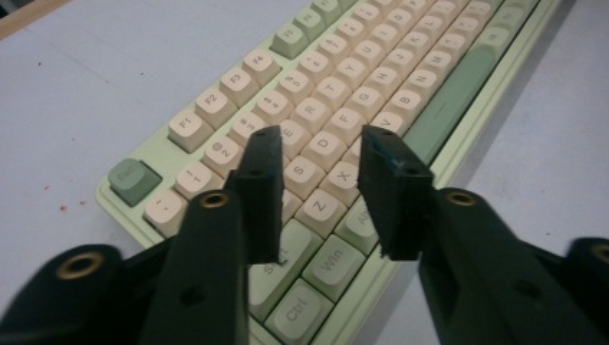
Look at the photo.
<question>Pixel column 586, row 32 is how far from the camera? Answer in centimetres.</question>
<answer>21.8 centimetres.</answer>
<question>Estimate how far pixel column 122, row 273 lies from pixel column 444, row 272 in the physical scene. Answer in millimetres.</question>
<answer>70 millimetres.</answer>
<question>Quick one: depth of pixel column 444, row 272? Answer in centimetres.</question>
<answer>7.4 centimetres.</answer>
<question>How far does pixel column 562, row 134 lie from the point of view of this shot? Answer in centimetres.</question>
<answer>17.7 centimetres.</answer>
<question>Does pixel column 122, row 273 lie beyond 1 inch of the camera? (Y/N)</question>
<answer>Y.</answer>
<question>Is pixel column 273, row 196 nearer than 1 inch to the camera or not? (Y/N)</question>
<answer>N.</answer>
